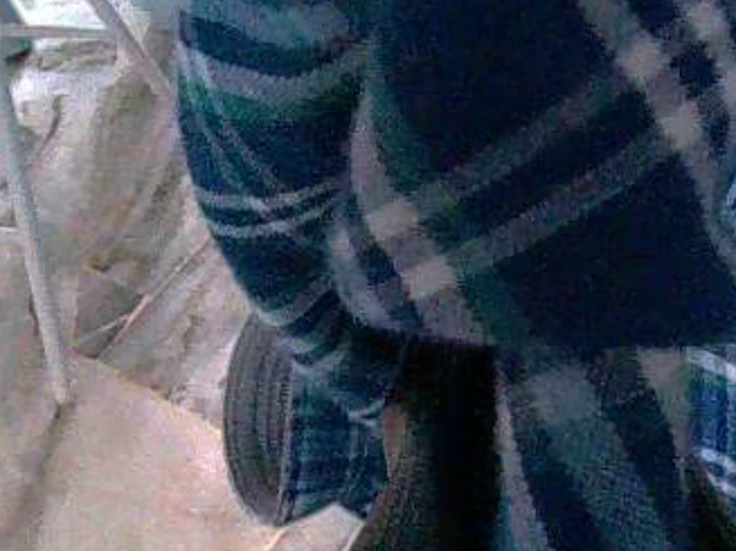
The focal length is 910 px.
| viewer distance to point 388,257 | 61 mm |
| point 109,448 depth (from camera) | 949 mm |
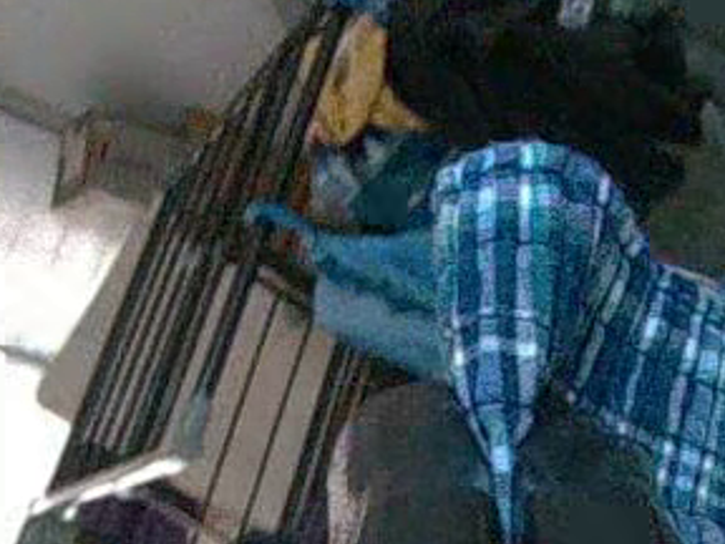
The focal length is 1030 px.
| viewer distance to point 492,517 | 72 mm |
| point 534,416 depth (from camera) | 85 mm |
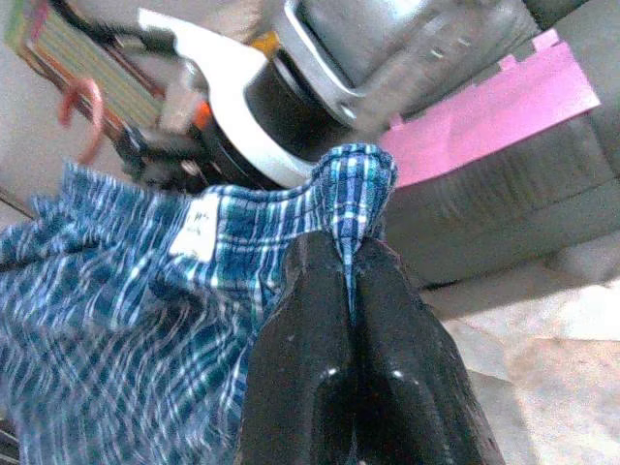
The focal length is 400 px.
| viewer distance to point 116,429 | 167 mm |
| point 127,342 depth (from camera) | 152 mm |
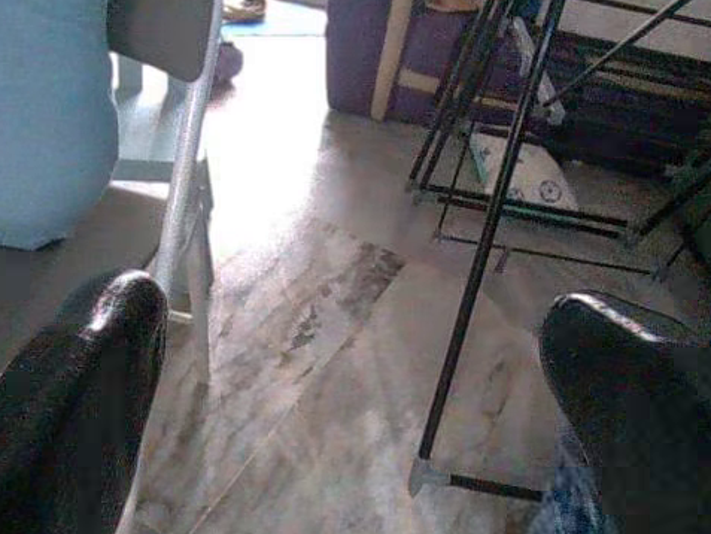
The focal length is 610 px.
| viewer distance to point 142,370 | 87 mm |
| point 29,396 depth (from camera) | 62 mm |
